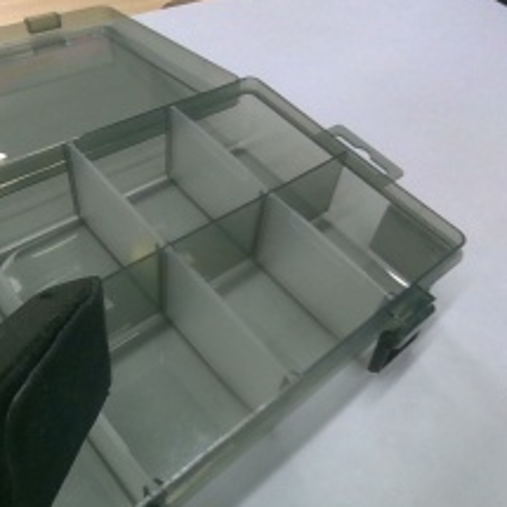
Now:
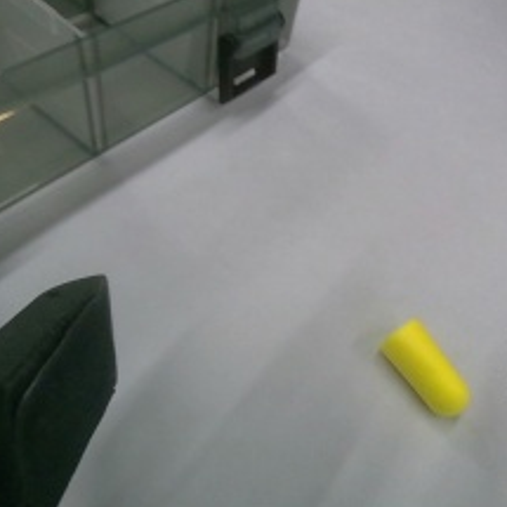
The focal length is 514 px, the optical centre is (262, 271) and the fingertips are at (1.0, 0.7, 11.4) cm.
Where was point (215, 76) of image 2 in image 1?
[370, 355]
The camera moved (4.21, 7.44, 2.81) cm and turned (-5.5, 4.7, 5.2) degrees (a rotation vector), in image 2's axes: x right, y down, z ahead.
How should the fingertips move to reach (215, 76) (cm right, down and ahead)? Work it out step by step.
In image 1: (370, 355)
Lens distortion: small
With the camera's turn undone = (370, 355) rotated by (5.5, -4.7, -5.2) degrees = (331, 296)
Disparity in y = 296 - 76 = 220 px
Pixels from centre = 296 - 271 = 25 px
Depth = (focal length * move down - pixels from centre * move ahead) / disparity = (514 * 7.44 - 25 * 2.81) / 220 = (3824.16 - 70.25) / 220 = 3753.91 / 220 = 17.1 cm
Right of the camera = (x - centre x) * depth / focal length = (215 - 262) * 17.1 / 514 = -1.6 cm
Down from the camera = (y - centre y) * depth / focal length = (76 - 271) * 17.1 / 514 = -6.5 cm
Offset = (right, down, depth) - fingertips = (-1.6, -6.5, 17.1) - (1.0, 0.7, 11.4) = (-2.6, -7.2, 5.7) cm
Would the fingertips close on that exact spot? no
